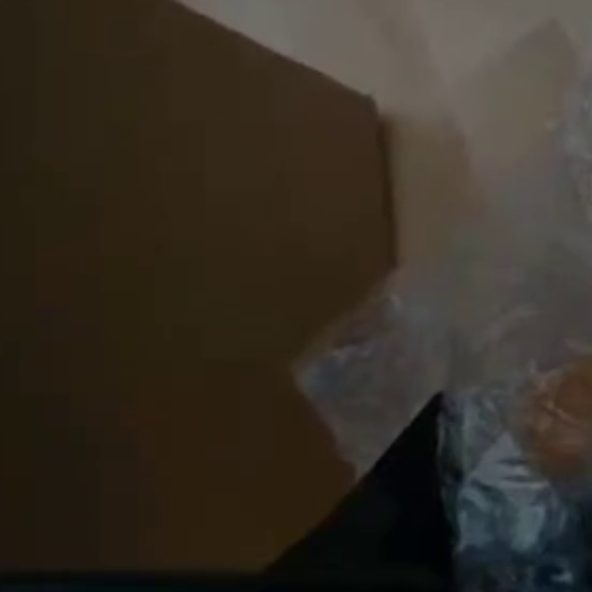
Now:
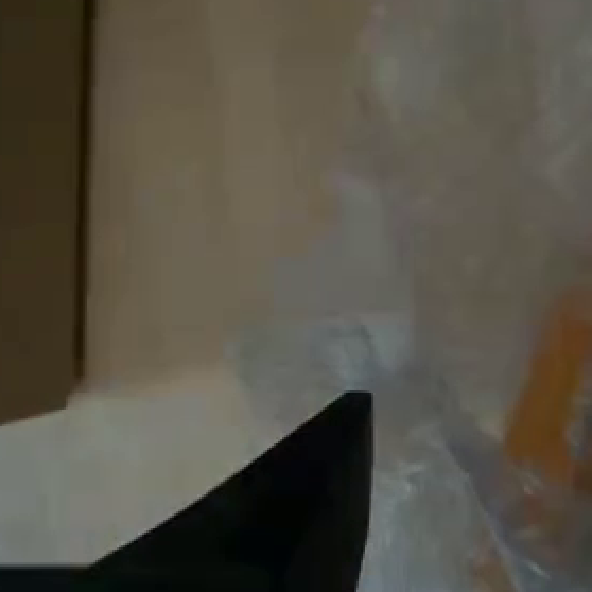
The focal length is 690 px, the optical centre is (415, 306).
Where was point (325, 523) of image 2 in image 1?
on the gripper
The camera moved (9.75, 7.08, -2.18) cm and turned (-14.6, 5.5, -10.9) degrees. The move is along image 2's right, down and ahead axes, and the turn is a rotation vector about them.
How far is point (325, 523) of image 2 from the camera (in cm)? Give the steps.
Same point in image 1: it moves with the camera, so can't triangulate
Depth by eye ≈ 7.5 cm
